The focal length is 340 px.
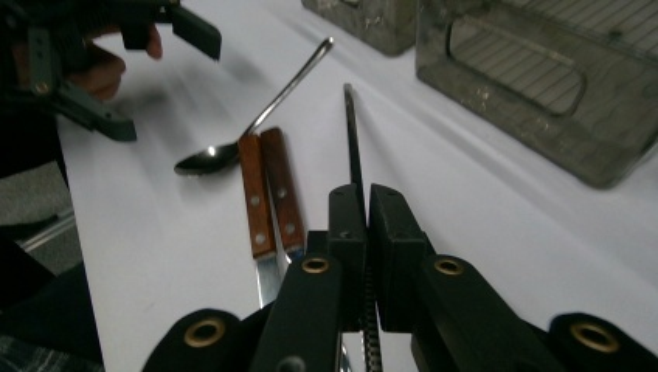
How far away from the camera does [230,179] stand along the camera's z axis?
239mm

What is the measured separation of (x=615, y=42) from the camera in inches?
5.32

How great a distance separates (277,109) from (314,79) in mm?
42

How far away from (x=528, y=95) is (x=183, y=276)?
0.731 ft

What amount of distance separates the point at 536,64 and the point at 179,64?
0.318m

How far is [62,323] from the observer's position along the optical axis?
0.865 feet

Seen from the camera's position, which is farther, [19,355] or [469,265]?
[19,355]

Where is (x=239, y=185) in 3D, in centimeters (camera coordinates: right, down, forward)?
(-6.2, -0.1, 23.4)

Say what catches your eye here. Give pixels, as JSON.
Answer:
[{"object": "stick", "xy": [351, 132]}]

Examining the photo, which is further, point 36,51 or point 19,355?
point 19,355

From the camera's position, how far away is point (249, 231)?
211 mm

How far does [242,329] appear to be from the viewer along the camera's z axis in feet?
0.188

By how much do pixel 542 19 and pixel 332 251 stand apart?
6.01 inches

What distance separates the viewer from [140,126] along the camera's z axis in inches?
11.72

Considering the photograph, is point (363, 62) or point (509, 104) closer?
point (509, 104)

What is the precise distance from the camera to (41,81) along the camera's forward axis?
186 mm

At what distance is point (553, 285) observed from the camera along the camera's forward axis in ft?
0.520

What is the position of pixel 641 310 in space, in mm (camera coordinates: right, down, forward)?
(136, 54, 146)
